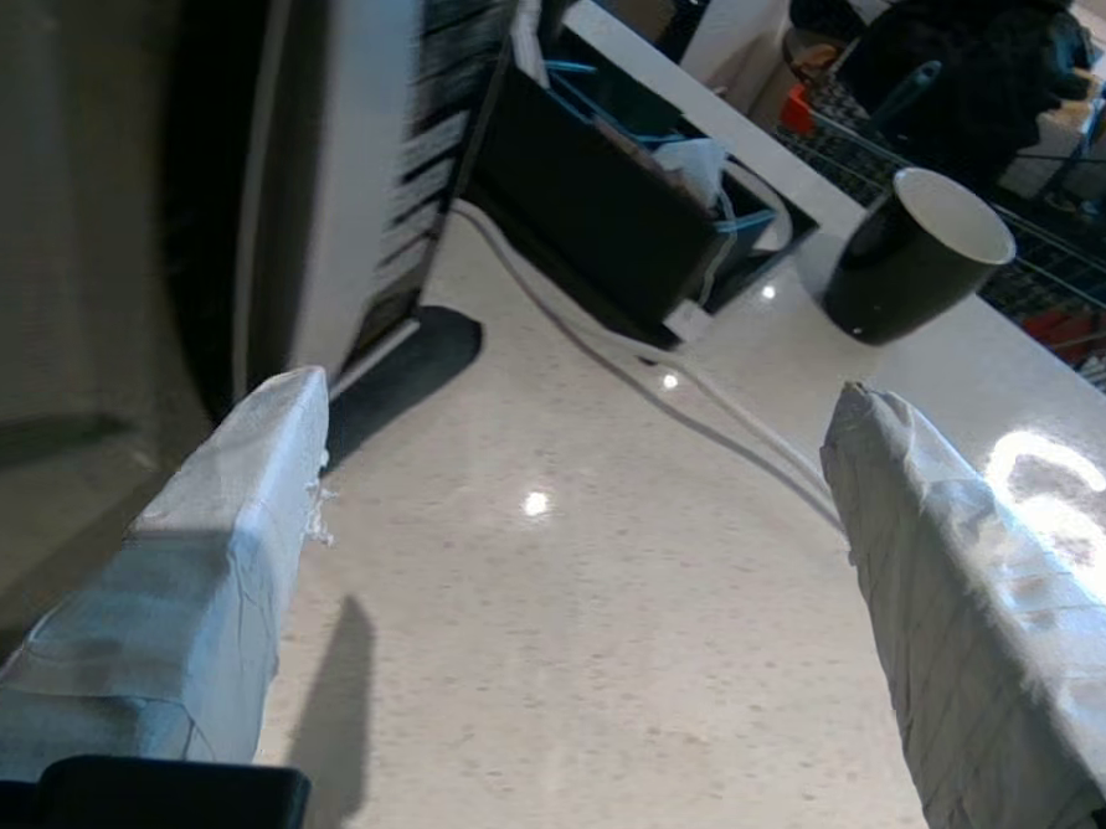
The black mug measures 8.6 cm across.
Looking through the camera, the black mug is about 52.7 cm away.
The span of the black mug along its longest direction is 13.3 cm.
